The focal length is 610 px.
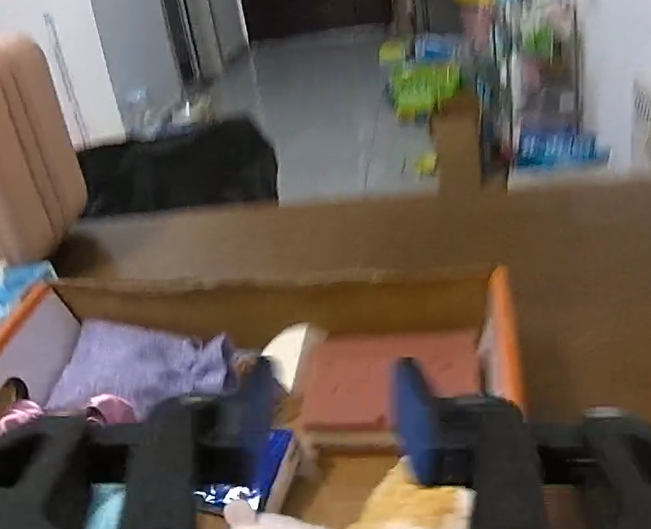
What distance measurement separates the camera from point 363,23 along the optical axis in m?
4.48

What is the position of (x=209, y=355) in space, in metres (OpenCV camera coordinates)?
(-0.074, 0.058, 0.383)

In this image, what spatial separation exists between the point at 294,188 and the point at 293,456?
217.3 centimetres

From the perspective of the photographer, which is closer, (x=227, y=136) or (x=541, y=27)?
(x=227, y=136)

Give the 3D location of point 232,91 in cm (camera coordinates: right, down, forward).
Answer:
(-60.3, -110.2, 377.4)

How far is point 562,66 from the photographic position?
5.936 feet

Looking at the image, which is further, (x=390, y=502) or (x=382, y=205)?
(x=382, y=205)

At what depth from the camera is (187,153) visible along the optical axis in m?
1.20

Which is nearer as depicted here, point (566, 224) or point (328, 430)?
point (328, 430)

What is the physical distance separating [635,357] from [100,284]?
37.7 centimetres

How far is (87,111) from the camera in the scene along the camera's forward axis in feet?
9.07

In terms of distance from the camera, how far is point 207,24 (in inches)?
153.77

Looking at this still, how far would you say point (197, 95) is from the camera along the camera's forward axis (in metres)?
3.73

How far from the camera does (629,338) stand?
1.241 ft

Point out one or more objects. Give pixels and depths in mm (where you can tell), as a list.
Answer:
- red sponge [384, 378]
- tissue pack [272, 461]
- box [505, 341]: 304 mm

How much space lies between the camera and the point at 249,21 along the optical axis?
457.5 cm

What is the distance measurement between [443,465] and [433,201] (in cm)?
50.1

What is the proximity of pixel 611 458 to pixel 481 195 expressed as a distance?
1.700 ft
